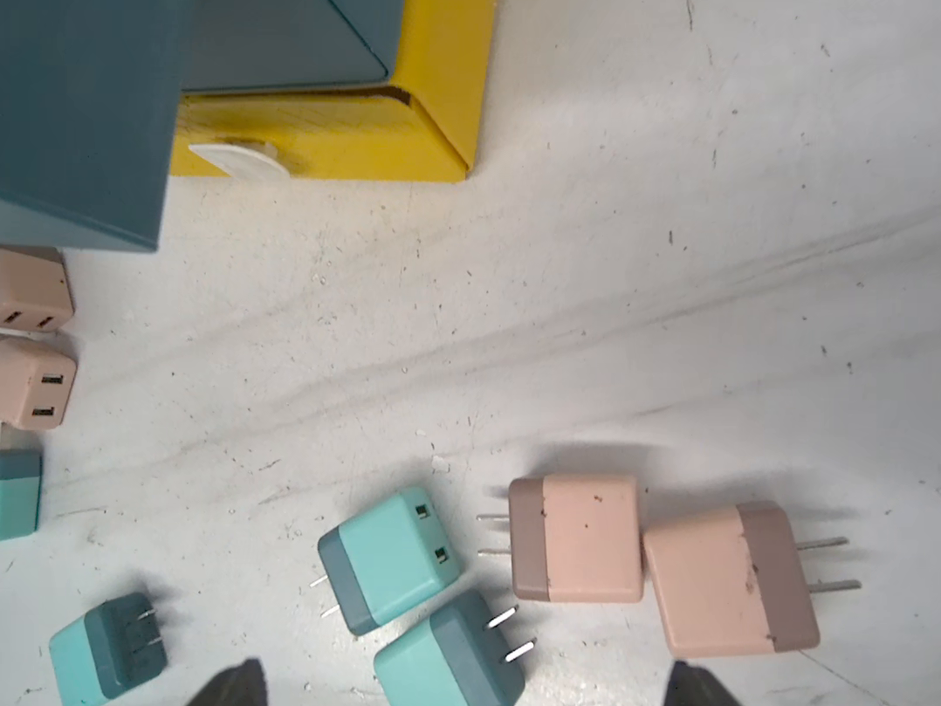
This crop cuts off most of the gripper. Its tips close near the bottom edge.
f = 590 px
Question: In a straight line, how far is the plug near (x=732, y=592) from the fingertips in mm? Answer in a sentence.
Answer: That's about 129 mm.

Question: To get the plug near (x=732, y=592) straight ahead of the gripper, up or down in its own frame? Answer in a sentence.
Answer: You'd move down.

